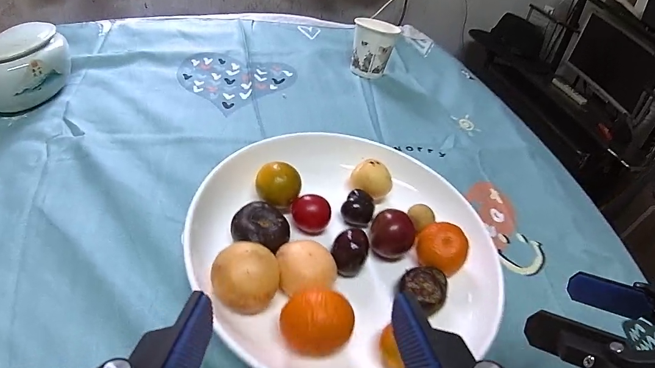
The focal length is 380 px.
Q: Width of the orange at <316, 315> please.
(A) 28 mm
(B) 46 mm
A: B
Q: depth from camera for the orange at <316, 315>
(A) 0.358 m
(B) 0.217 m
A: B
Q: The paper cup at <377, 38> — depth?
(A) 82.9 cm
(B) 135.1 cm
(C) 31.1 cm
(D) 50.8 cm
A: D
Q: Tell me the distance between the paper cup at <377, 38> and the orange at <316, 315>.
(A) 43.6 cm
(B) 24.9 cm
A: A
